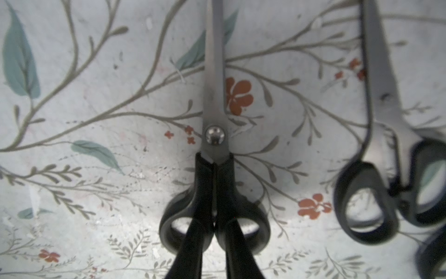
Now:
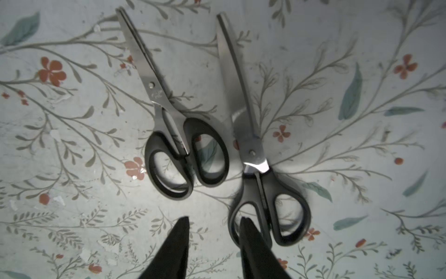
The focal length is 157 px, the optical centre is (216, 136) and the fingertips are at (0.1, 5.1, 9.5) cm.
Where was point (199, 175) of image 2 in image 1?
[413, 213]
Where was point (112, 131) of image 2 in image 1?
[294, 165]
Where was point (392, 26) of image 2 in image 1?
out of view
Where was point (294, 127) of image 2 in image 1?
out of view
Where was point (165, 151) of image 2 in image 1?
[375, 187]
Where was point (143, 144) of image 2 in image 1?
[331, 178]
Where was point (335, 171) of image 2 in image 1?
out of view
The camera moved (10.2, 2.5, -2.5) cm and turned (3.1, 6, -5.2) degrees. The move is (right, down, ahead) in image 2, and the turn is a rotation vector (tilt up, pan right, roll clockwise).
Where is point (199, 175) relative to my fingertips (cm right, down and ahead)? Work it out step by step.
In image 1: (413, 213)
Lens distortion: small
Corrected for the turn = (413, 213) rotated by (-3.1, -6, 5.2) degrees = (373, 230)
Shift in x = 373 − 199 = 174 px
Pixels from centre = 373 − 216 = 157 px
Depth = (focal length × move right − pixels from centre × move ahead) ÷ shift = (157 × 10.2 − 157 × (-2.5)) ÷ 174 = (1601.4 − (-392.5)) ÷ 174 = 1993.9 ÷ 174 = 11.5 cm
Right of the camera ≈ -1.2 cm
Down from the camera ≈ 2.6 cm
From the fingertips = (right, down, depth) − fingertips = (-1.2, 2.6, 11.5) − (0.1, 5.1, 9.5) = (-1.3, -2.5, 2.0) cm
Between the fingers? no
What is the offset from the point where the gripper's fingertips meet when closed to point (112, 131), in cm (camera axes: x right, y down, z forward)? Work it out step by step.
In image 1: (294, 165)
Lens distortion: small
Corrected for the turn = (294, 165) rotated by (-3.1, -6, 5.2) degrees = (272, 178)
Shift in x = 272 − 112 = 160 px
Pixels from centre = 272 − 216 = 56 px
Depth = (focal length × move right − pixels from centre × move ahead) ÷ shift = (157 × 10.2 − 56 × (-2.5)) ÷ 160 = (1601.4 − (-140)) ÷ 160 = 1741.4 ÷ 160 = 10.9 cm
Right of the camera = (x − centre x) × depth ÷ focal length = (112 − 216) × 10.9 ÷ 157 = -7.2 cm
Down from the camera = (y − centre y) × depth ÷ focal length = (131 − 136) × 10.9 ÷ 157 = -0.3 cm
From the fingertips = (right, down, depth) − fingertips = (-7.2, -0.3, 10.9) − (0.1, 5.1, 9.5) = (-7.3, -5.4, 1.4) cm
Between the fingers? no
